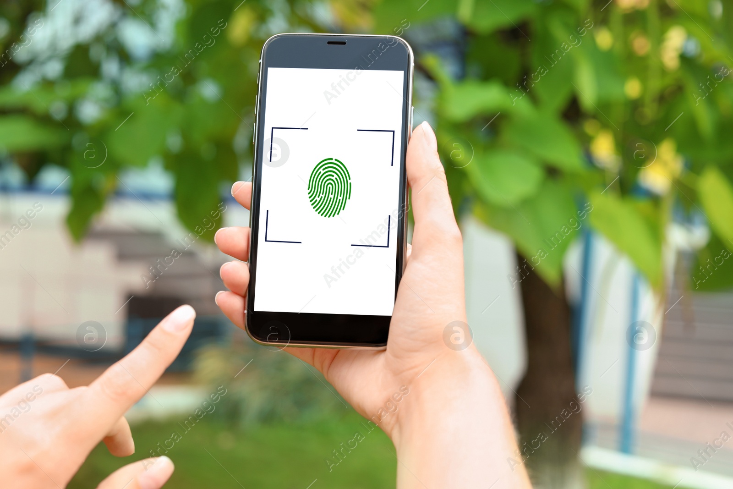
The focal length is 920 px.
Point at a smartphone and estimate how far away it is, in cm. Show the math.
Pixel: (329, 190)
Endpoints: (318, 346), (340, 36)
Apparent size = sqrt((340 - 318)^2 + (346 - 36)^2) = 311 px
True size: about 14.2 cm
Depth = focal length * true size / apparent size = 920 * 14.2 / 311 = 42.0 cm
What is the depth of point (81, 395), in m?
0.293
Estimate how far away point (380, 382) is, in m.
0.415
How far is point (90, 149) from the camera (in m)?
0.464
